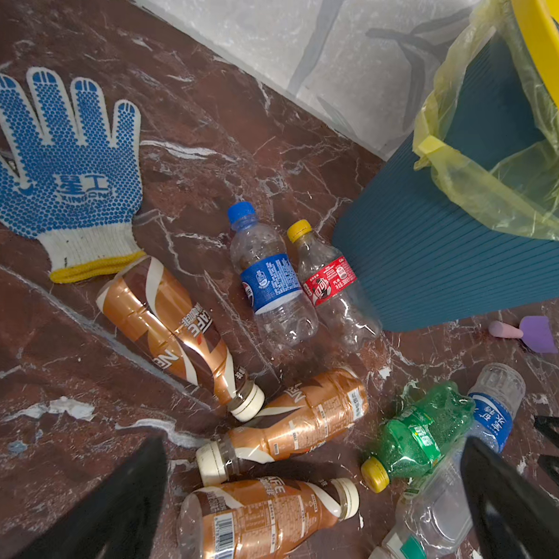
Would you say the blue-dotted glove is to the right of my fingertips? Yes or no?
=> No.
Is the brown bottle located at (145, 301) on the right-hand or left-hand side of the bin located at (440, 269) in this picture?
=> Left.
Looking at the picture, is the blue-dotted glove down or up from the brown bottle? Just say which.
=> Up.
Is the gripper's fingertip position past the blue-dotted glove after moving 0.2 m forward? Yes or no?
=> No.
